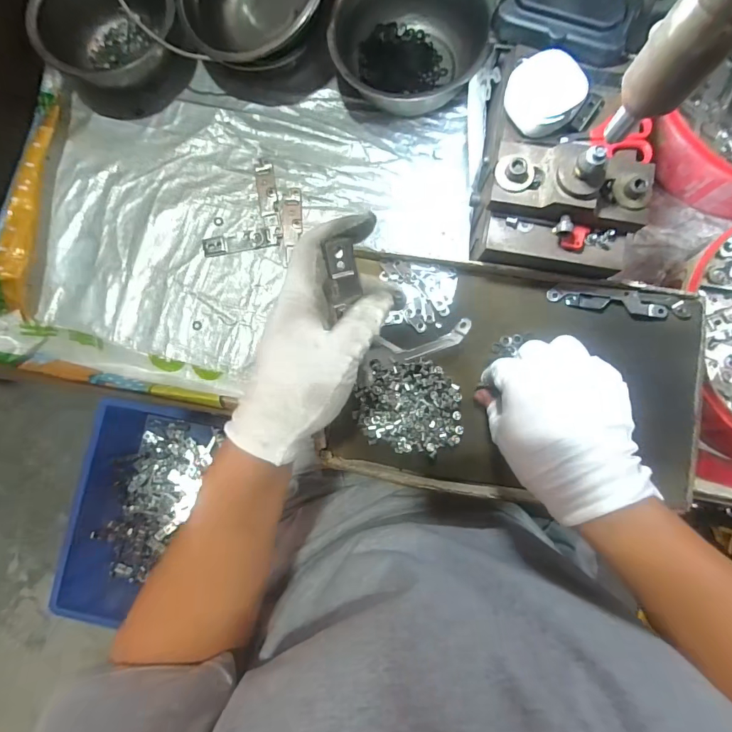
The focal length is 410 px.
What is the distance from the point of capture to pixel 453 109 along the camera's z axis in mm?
456

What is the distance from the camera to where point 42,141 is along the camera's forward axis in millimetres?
448

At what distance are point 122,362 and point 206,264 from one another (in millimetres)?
134

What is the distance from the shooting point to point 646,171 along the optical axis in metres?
0.314

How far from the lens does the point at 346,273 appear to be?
26.7 cm

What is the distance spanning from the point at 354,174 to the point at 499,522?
0.381 meters

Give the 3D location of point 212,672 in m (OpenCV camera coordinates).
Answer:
(-0.099, 0.198, 0.270)

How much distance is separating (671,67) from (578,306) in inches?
7.42

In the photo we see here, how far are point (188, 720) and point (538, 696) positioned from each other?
18.9cm

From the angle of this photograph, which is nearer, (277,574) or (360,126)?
(277,574)

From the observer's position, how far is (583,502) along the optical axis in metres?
0.253

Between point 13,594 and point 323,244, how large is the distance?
134.3cm

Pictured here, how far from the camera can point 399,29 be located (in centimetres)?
46.4

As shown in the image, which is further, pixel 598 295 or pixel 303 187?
pixel 303 187

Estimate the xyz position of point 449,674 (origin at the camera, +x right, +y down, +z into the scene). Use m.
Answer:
(0.041, 0.153, 0.206)

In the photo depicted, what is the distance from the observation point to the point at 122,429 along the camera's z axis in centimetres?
99.4

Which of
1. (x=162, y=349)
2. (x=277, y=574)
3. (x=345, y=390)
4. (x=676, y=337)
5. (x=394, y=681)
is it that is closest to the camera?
(x=394, y=681)

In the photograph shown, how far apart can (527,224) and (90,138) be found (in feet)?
1.571

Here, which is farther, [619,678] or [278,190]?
[278,190]

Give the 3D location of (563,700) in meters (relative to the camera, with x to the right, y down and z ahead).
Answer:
(0.096, 0.162, 0.200)

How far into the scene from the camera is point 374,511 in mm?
404

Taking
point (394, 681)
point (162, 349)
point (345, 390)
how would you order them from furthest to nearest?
point (162, 349), point (345, 390), point (394, 681)

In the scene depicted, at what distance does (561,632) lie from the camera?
241 mm
